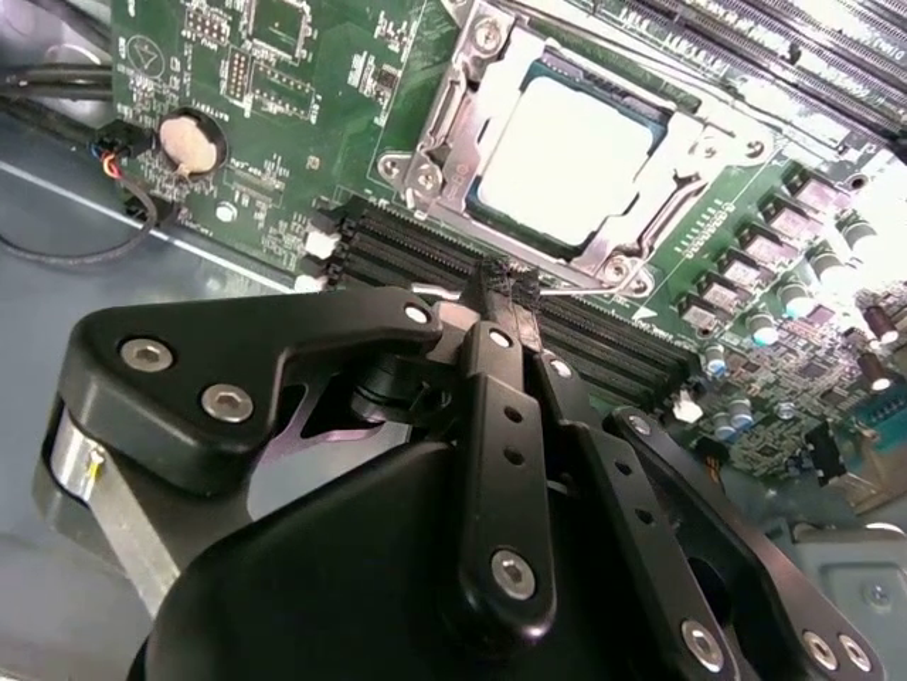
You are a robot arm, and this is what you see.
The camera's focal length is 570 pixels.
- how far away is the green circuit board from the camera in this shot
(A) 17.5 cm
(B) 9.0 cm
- (A) 17.5 cm
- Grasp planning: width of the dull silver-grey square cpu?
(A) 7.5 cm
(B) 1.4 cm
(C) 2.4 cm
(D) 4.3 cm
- (D) 4.3 cm
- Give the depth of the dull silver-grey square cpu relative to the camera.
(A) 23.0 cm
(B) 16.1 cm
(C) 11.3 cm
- (B) 16.1 cm
